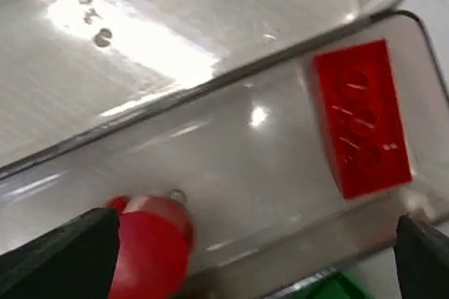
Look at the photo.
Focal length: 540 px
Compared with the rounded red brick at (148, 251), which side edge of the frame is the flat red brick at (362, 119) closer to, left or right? Right
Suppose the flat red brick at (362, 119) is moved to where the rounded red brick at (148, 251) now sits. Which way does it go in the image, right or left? Left
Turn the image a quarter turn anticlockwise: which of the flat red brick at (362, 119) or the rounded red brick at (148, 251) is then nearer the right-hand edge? The rounded red brick
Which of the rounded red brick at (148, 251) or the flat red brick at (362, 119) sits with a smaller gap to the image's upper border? The flat red brick
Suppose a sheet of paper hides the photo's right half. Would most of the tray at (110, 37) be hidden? No
